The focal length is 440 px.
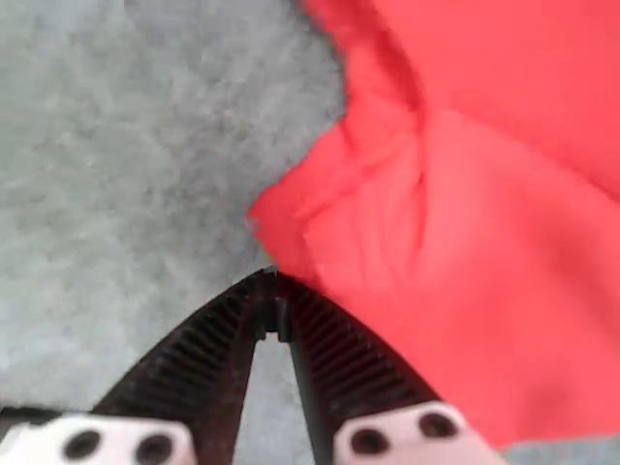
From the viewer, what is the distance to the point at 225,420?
8.7cm

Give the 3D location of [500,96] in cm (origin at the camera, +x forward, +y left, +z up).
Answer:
(9.4, -4.2, 2.8)

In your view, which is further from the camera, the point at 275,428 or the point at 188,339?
the point at 275,428

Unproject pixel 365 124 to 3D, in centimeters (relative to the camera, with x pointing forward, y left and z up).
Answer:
(10.0, -1.4, 2.3)

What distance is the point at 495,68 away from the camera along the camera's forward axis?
0.298ft

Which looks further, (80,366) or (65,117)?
(80,366)

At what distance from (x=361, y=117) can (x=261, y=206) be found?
0.109 feet

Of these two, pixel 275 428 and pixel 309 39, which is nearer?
pixel 309 39

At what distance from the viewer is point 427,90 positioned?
3.69 inches

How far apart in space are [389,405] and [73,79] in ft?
0.31

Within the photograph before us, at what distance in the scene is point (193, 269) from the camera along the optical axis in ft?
0.41

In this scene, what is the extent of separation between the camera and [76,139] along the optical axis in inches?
4.15

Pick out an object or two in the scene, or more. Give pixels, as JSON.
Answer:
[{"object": "red shirt", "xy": [465, 252]}]

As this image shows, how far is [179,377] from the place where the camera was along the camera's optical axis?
0.09 meters

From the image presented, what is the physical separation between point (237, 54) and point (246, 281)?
0.191ft

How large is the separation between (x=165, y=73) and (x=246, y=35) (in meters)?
0.02

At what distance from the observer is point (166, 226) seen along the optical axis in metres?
0.12

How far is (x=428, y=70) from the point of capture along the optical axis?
0.300ft
